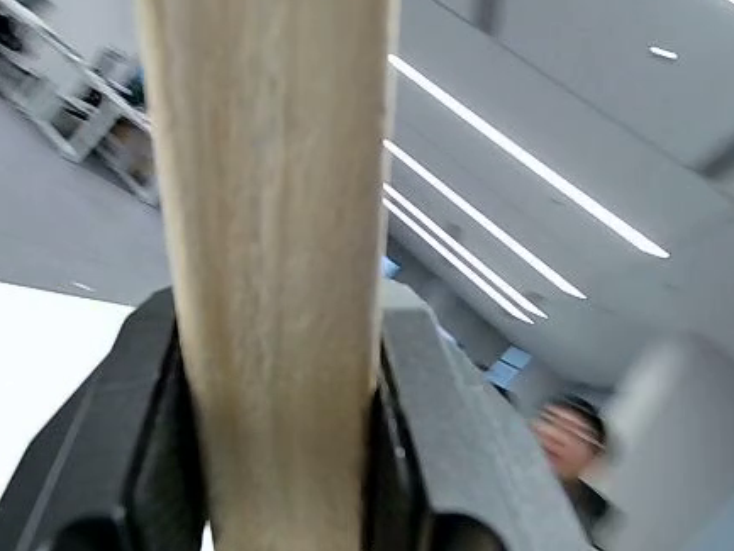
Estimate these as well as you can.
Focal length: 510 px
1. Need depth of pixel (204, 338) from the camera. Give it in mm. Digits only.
60
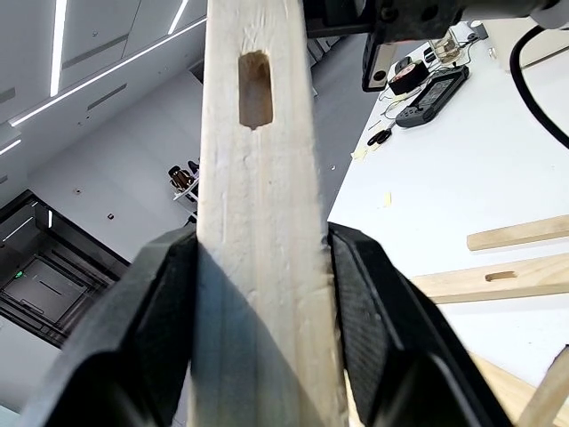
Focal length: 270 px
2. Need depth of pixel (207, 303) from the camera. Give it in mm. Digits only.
75
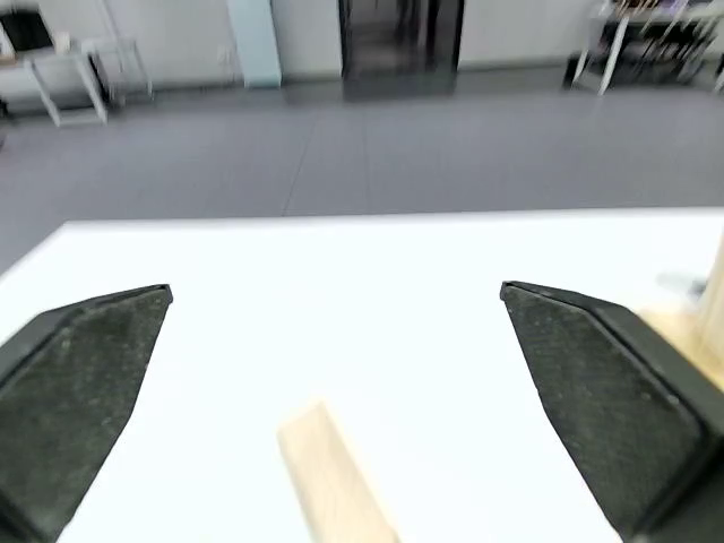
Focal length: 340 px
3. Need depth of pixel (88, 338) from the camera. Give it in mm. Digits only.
68
